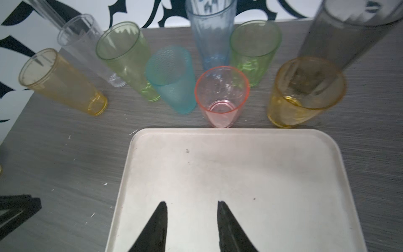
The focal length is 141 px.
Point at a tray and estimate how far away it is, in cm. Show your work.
Pixel: (250, 171)
Endpoints: (119, 190), (351, 190)
Size in the image = 351 - 119 = 232 px
Real size ~ 40.1 cm
Depth = focal length * real size / size in the image = 141 * 40.1 / 232 = 24.4 cm
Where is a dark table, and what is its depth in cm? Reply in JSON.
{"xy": [54, 148], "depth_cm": 37.8}
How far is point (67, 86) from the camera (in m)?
0.279
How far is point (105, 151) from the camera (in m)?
0.339
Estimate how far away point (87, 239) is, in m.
0.276
